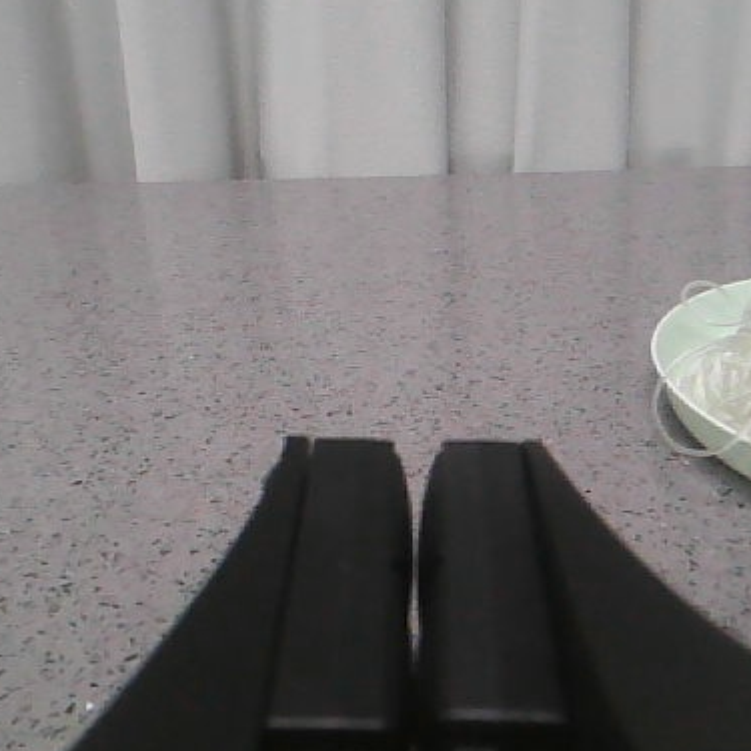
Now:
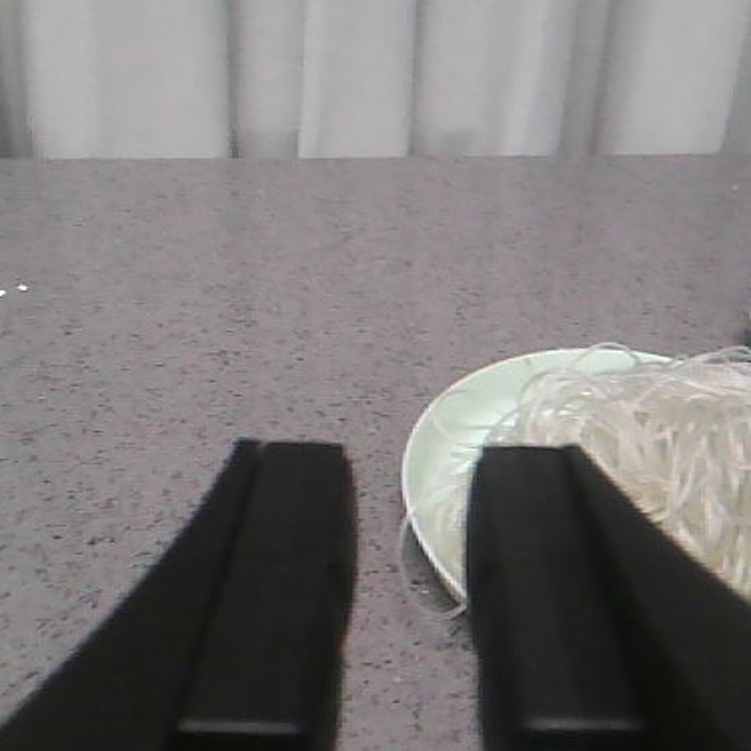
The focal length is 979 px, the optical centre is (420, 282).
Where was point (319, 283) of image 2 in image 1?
[543, 248]
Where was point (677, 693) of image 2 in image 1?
on the gripper
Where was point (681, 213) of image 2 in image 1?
out of view
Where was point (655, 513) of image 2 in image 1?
out of view
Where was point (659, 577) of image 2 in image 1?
on the gripper
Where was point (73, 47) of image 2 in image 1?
[305, 72]
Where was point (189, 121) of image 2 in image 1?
[408, 140]
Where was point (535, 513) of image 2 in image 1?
on the gripper
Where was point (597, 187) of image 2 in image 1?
out of view
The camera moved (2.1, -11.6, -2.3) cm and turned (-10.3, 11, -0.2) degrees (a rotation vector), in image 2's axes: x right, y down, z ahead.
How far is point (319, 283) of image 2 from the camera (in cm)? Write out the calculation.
Match in image 1: (543, 248)
Lens distortion: small
With the camera's turn undone = (543, 248) rotated by (10.3, -11, 0.2) degrees = (355, 69)
Disparity in y = 69 - 283 = -214 px
Pixels from centre = 69 - 282 = -213 px
Depth = (focal length · move down - pixels from centre · move ahead) / disparity = (979 · (-11.6) - (-213) · (-2.3)) / (-214) = (-11356.4 - 489.9) / (-214) = -11846.3 / (-214) = 55.4 cm
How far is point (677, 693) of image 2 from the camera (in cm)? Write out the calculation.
Match in image 1: it moves with the camera, so can't triangulate
Depth ≈ 6.9 cm
